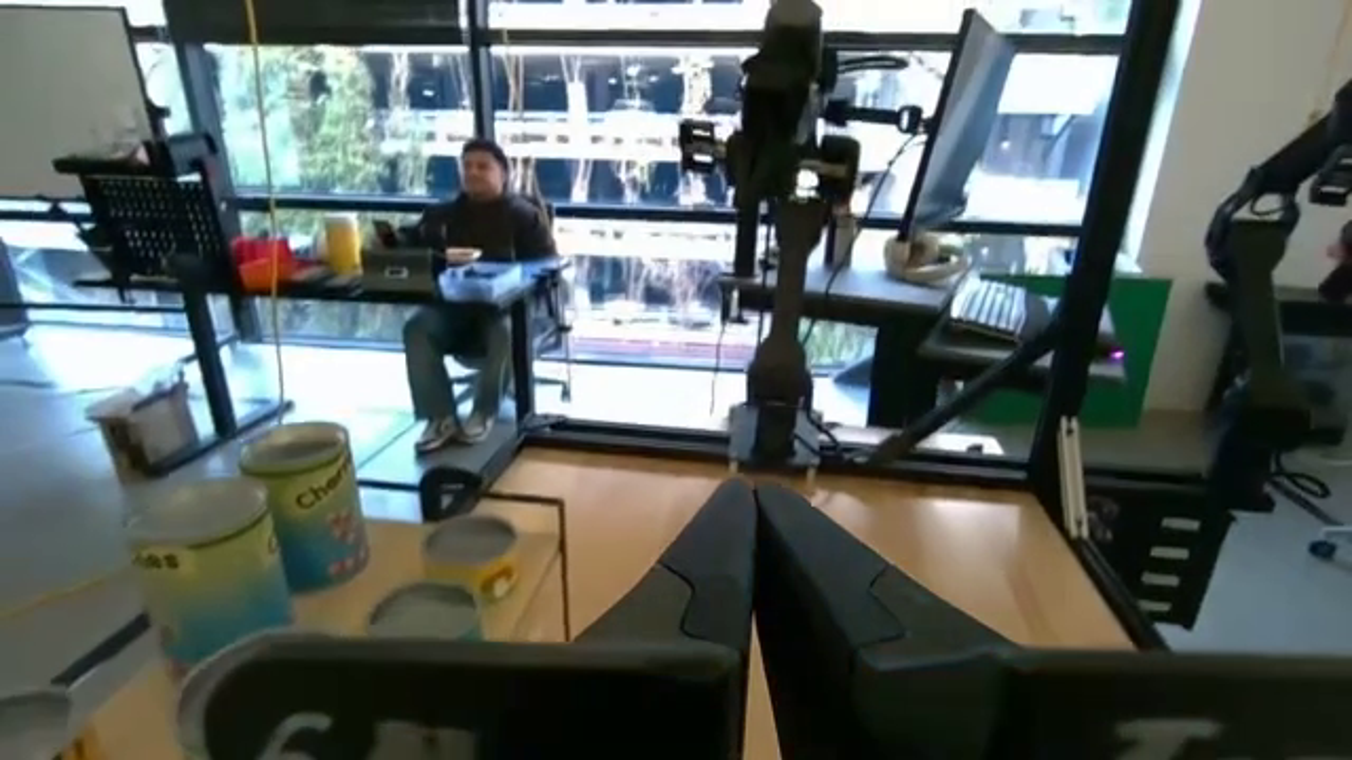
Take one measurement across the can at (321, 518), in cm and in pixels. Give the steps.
True span ~ 11.6 cm
Endpoints: (283, 425), (346, 577)
Span in the image = sqrt((346 - 283)**2 + (577 - 425)**2) = 165 px
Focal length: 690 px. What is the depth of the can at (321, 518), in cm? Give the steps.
Distance = focal length * true span / span in the image = 690 * 11.6 / 165 = 48.5 cm
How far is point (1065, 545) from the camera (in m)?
0.802
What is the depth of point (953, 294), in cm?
144.0
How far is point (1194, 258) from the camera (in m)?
2.891
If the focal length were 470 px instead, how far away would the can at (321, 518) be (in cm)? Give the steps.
Distance = focal length * true span / span in the image = 470 * 11.6 / 165 = 33.0 cm
